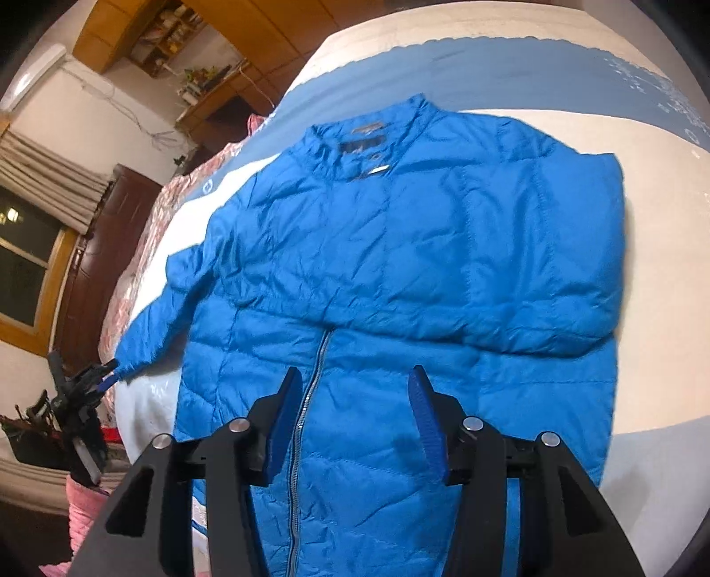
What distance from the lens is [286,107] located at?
1.464ft

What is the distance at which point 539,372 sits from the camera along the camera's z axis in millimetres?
140

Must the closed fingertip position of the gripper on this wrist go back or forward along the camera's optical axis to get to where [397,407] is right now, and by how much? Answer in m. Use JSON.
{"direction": "forward", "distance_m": 0.044}

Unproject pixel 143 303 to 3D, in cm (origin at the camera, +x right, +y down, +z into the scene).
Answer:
(-49.8, 0.6, 50.6)

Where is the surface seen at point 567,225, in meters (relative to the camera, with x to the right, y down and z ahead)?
(0.154, -0.055, 0.144)

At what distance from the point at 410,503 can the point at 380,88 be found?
0.50 meters

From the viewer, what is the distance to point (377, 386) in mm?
186

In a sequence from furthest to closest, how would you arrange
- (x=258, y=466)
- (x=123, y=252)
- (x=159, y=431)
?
1. (x=123, y=252)
2. (x=159, y=431)
3. (x=258, y=466)

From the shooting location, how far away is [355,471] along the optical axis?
0.17 meters

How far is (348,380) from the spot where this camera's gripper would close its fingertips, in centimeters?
7.3

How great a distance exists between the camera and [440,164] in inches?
8.74

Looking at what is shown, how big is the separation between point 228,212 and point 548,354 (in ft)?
1.33

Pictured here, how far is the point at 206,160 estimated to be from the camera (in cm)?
195.7

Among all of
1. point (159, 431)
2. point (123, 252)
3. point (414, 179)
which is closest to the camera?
point (414, 179)

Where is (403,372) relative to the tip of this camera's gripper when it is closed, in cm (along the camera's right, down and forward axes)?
(3.4, 1.3, 5.4)

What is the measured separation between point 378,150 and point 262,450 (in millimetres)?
296

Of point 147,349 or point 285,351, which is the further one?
point 147,349

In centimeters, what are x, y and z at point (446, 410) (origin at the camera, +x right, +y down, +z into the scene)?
(3.1, 3.7, 8.2)

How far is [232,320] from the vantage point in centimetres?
28.7

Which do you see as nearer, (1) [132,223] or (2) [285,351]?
(2) [285,351]

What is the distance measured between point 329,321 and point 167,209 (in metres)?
1.97

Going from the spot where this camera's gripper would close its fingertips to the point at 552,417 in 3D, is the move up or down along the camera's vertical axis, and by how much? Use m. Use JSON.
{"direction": "down", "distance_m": 0.036}

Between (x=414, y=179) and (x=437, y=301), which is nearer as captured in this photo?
(x=437, y=301)

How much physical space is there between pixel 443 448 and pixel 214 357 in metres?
0.29

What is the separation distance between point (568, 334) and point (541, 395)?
0.138 feet

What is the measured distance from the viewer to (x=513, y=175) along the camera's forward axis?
6.99 inches

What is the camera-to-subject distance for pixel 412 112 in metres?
0.26
